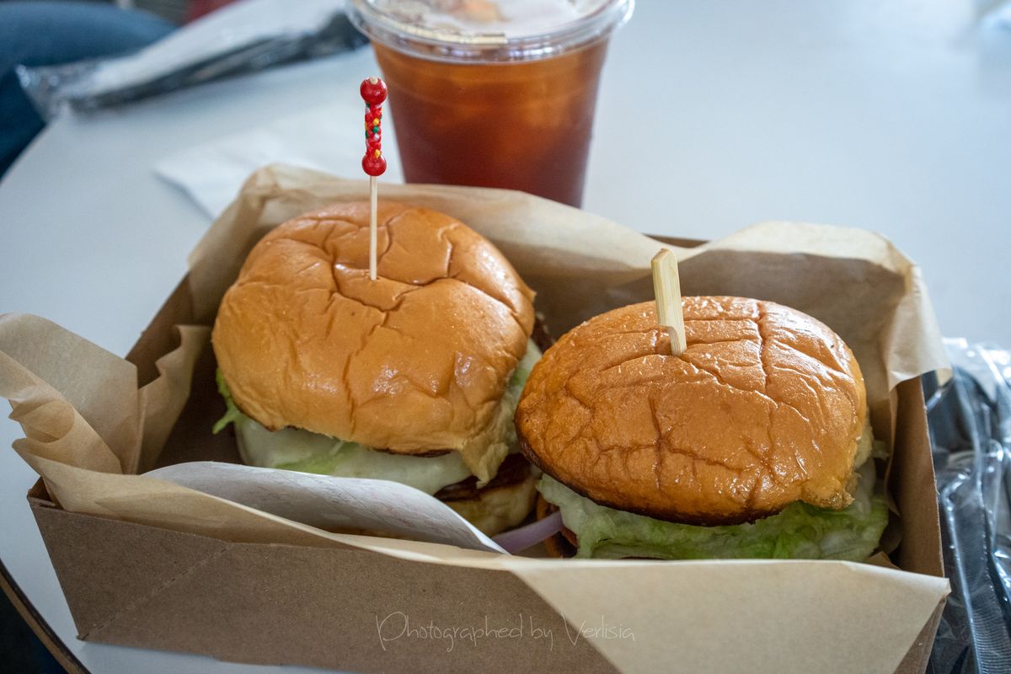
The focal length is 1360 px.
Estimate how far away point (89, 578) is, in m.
0.353
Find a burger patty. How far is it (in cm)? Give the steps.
Location: (500, 479)
Opposite edges: (438, 498), (529, 465)
Span in pixels = sqrt((529 - 438)**2 + (498 - 465)**2) = 97 px
Physical span ~ 2.9 cm
Distance = focal length * physical span / span in pixels = 1360 * 2.9 / 97 = 40.7 cm
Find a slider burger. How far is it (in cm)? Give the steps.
Location: (703, 436)
Opposite edges: (516, 415), (870, 455)
Span in pixels = sqrt((870 - 516)**2 + (455 - 415)**2) = 356 px
Physical span ~ 9.4 cm
Distance = focal length * physical span / span in pixels = 1360 * 9.4 / 356 = 35.9 cm
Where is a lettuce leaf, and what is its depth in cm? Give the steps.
Location: (726, 540)
Opposite edges: (565, 525), (884, 527)
Span in pixels = sqrt((884 - 565)**2 + (527 - 525)**2) = 319 px
Physical span ~ 8.5 cm
Distance = focal length * physical span / span in pixels = 1360 * 8.5 / 319 = 36.2 cm
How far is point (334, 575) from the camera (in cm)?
33.7
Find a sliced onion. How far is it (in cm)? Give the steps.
Location: (531, 533)
Opposite edges: (500, 545), (561, 521)
Span in pixels = sqrt((561 - 500)**2 + (545 - 521)**2) = 66 px
Physical span ~ 1.9 cm
Distance = focal length * physical span / span in pixels = 1360 * 1.9 / 66 = 39.2 cm
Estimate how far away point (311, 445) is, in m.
0.406
